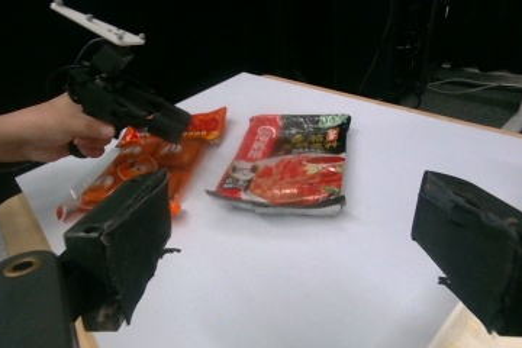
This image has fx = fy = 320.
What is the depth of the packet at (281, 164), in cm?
38.7
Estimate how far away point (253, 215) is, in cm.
36.3
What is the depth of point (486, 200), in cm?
7.5
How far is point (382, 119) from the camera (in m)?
0.485
